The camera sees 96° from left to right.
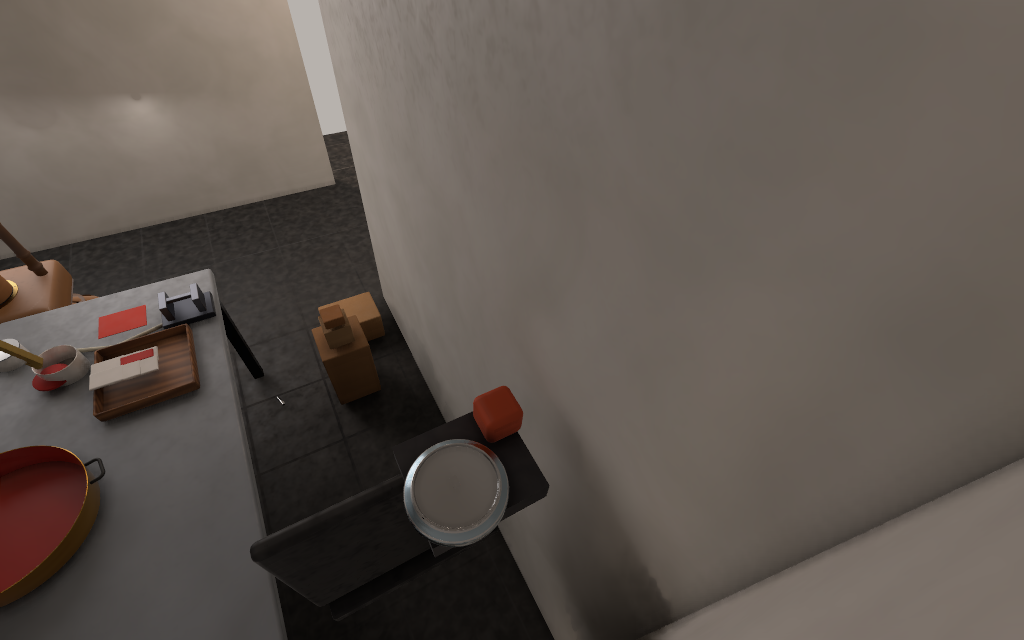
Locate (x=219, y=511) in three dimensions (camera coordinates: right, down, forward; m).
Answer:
(-0.874, 0.572, 1.379)

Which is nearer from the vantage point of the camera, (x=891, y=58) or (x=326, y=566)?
(x=891, y=58)

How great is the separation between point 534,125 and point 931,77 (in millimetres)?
491

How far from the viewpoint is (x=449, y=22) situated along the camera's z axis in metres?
0.83

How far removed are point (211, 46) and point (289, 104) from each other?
1.685 ft

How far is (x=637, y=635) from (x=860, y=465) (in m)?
0.84

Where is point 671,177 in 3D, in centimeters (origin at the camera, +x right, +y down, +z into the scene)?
(17.0, -15.1, 49.0)

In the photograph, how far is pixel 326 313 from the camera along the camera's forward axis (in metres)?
2.09

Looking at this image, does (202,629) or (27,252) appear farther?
(27,252)

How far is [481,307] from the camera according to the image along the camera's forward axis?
122.2 centimetres

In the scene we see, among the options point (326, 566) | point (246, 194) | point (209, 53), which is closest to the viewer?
point (326, 566)

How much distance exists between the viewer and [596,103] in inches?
21.88

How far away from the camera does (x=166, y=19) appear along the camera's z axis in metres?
2.56

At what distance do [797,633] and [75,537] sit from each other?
5.721 ft

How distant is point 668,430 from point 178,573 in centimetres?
140.3

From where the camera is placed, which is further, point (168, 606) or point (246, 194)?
point (246, 194)

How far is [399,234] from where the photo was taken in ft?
6.06

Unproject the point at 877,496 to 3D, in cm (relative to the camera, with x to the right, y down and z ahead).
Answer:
(32.0, 15.5, 40.4)

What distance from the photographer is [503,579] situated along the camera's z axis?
76.66 inches

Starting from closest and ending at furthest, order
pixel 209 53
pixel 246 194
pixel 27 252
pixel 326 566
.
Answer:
pixel 326 566
pixel 27 252
pixel 209 53
pixel 246 194

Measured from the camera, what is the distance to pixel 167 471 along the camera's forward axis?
4.745 feet

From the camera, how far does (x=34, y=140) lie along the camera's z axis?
2640 mm

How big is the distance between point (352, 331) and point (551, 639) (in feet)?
5.07
